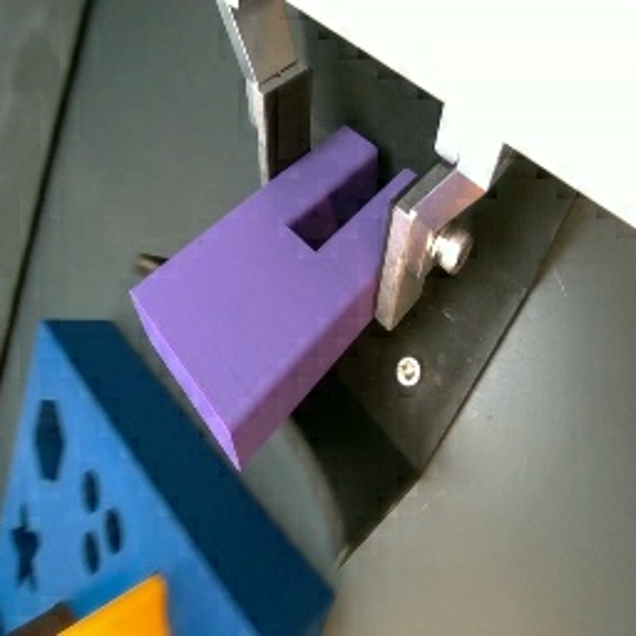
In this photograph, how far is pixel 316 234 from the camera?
6.18 inches

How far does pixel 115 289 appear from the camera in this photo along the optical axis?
30.1 centimetres

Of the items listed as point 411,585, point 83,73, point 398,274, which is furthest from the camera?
point 83,73

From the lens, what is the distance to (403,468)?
16.0cm

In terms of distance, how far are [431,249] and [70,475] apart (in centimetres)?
23.9

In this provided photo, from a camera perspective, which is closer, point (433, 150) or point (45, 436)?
point (433, 150)

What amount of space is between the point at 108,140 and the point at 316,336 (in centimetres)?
27.5

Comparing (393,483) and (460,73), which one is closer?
(460,73)

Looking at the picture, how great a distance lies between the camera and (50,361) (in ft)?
0.832

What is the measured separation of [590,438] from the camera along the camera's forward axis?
14.0 cm

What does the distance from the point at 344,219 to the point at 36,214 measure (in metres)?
0.345

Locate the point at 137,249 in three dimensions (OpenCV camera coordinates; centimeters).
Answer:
(-12.8, -3.9, 28.6)

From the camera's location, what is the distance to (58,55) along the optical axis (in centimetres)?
32.5

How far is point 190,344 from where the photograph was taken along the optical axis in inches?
4.55

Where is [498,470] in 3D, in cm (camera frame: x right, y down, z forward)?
(7.6, 4.6, 15.6)

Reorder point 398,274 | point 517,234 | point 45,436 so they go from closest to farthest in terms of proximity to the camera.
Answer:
point 398,274 → point 517,234 → point 45,436

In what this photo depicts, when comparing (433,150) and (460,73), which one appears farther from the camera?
(433,150)

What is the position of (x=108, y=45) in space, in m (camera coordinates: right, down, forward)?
(-0.164, -0.167, 0.311)

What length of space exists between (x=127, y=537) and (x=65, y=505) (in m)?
0.066

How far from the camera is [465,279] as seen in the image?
0.157m

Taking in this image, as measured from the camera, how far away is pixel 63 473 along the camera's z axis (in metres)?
0.243

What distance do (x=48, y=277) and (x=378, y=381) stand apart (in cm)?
33.5

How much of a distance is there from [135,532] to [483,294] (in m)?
0.191
